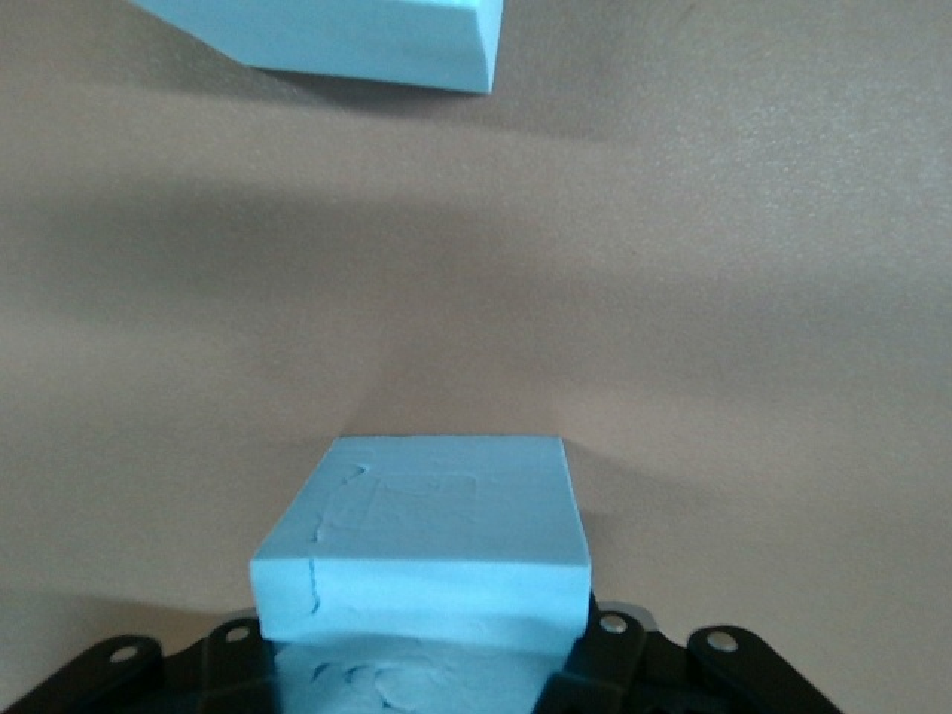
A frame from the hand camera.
Measured across, the light blue block at (448, 539) comes to 2.3 in.
The range from the camera to the light blue block at (448, 539) is 4.2 in.
